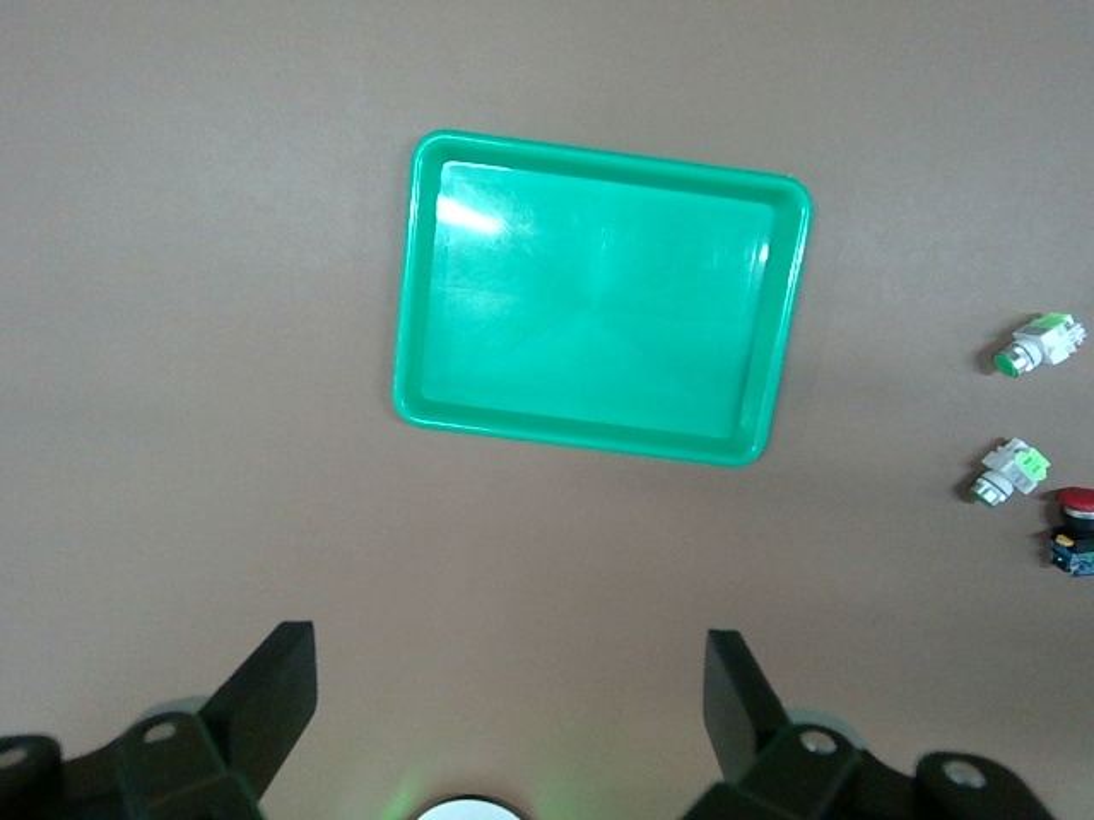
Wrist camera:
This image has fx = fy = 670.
14 centimeters of clearance, enough for the green tray?
Answer:
no
If I'm looking through this camera, how far away is the green tray in centimeters? Reply in plain English.
Answer:
As far as I can tell, the green tray is 59.5 centimeters from the camera.
I want to know how far the green buttons at (x=1009, y=470) is from the green tray at (x=599, y=318). Measure in centimeters. Reply in plain English.
Answer:
The straight-line distance between the green buttons and the green tray is 39.9 centimeters.
At what distance from the camera does the green buttons appear in centimeters? Reply in plain English.
Answer:
As far as I can tell, the green buttons are 59.8 centimeters from the camera.
